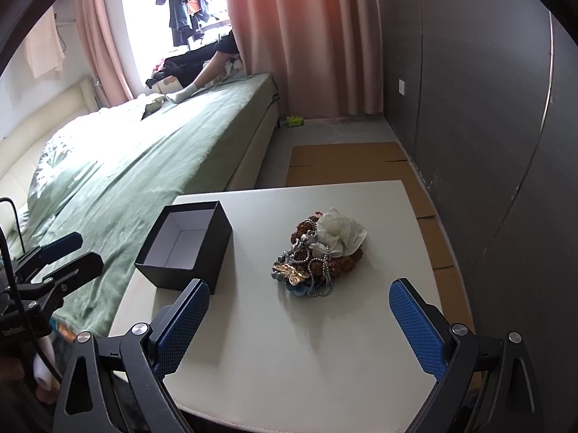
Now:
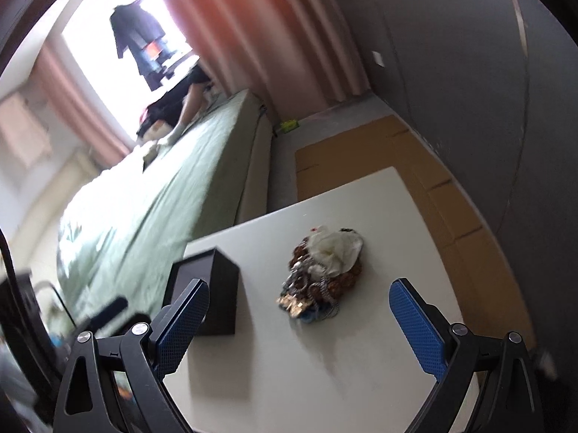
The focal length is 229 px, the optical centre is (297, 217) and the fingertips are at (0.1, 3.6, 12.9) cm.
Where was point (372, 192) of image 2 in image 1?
[377, 196]
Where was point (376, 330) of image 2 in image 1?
[367, 316]
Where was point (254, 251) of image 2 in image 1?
[250, 219]
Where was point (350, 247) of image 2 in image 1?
[355, 234]
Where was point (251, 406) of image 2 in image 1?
[222, 374]
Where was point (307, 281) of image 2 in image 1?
[309, 255]
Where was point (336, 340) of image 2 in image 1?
[325, 318]
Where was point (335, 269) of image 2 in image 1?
[338, 250]
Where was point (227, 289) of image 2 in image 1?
[218, 246]
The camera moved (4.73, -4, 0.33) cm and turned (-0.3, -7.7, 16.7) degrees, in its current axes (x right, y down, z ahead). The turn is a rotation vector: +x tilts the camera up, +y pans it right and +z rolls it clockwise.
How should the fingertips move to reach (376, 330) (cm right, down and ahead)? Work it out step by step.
In image 1: (367, 316)
Lens distortion: large, but it has little effect on this depth
Corrected for the turn = (367, 316) rotated by (0.3, 7.7, -16.7) degrees = (429, 290)
Parallax in x = 429 - 376 = 53 px
Pixels from centre = 429 - 297 = 132 px
Depth = (focal length × move right - pixels from centre × move ahead) / parallax = (229 × 4.73 - 132 × 0.33) / 53 = (1083.17 - 43.56) / 53 = 1039.61 / 53 = 19.6 cm
Right of the camera ≈ 7.7 cm
Down from the camera ≈ 11.1 cm
From the fingertips = (right, down, depth) - fingertips = (7.7, 11.1, 19.6) - (0.1, 3.6, 12.9) = (7.6, 7.5, 6.7) cm
Would closing now pinch that exact spot? no
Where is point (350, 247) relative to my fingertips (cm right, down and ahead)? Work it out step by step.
In image 1: (355, 234)
Lens distortion: small
Corrected for the turn = (355, 234) rotated by (0.3, 7.7, -16.7) degrees = (391, 211)
Parallax in x = 391 - 350 = 41 px
Pixels from centre = 391 - 297 = 94 px
Depth = (focal length × move right - pixels from centre × move ahead) / parallax = (229 × 4.73 - 94 × 0.33) / 41 = (1083.17 - 31.02) / 41 = 1052.15 / 41 = 25.7 cm
Right of the camera ≈ 6.0 cm
Down from the camera ≈ 3.5 cm
From the fingertips = (right, down, depth) - fingertips = (6.0, 3.5, 25.7) - (0.1, 3.6, 12.9) = (5.9, -0.1, 12.8) cm
Would closing now pinch that exact spot? no
